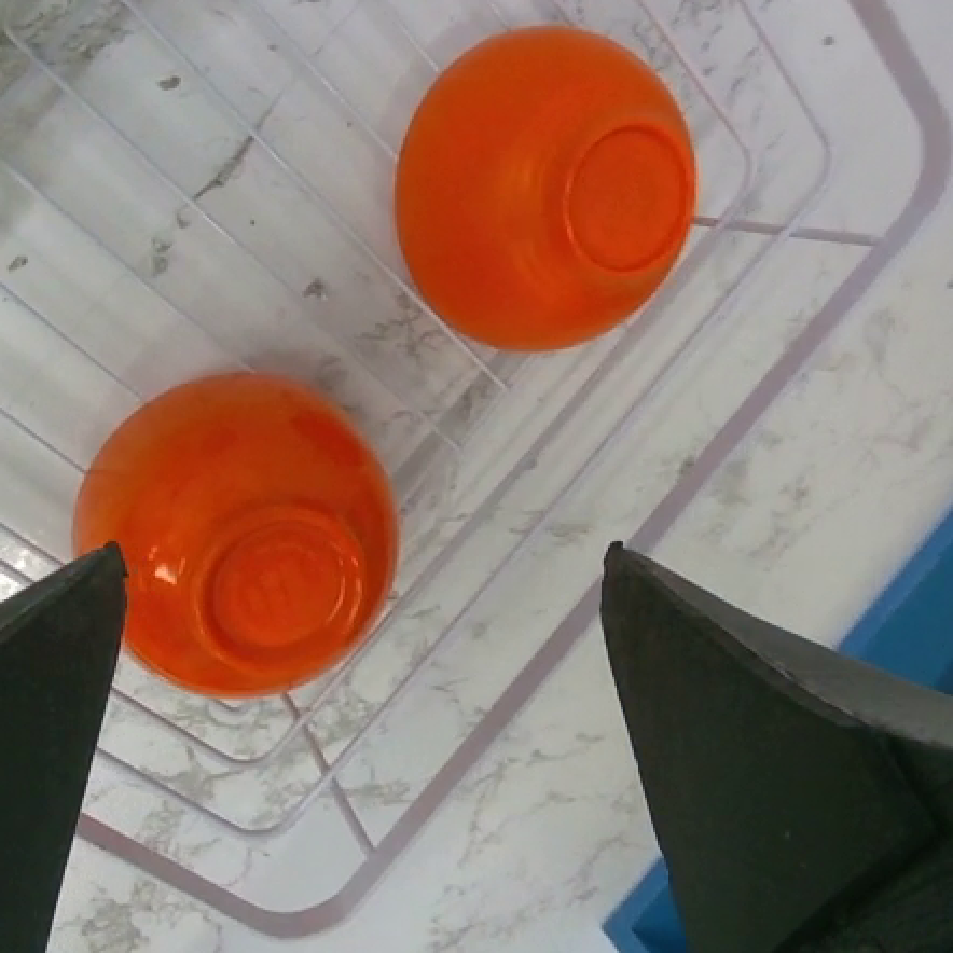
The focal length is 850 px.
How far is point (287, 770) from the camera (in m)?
0.358
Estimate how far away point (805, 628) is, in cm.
43.7
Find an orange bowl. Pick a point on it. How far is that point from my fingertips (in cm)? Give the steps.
Where the fingertips would meet: at (360, 573), depth ≈ 14.9 cm
Orange bowl: at (544, 182), depth ≈ 25.1 cm
Forward = object depth - fingertip depth = 25.1 - 14.9 = 10.2 cm
Right of the fingertips ≈ 5.3 cm
Down from the fingertips ≈ -10.2 cm
Total distance = sqrt(forward^2 + right^2 + down^2) = sqrt(10.2^2 + 5.3^2 + (-10.2)^2) = 15.4 cm
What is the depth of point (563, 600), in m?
0.382
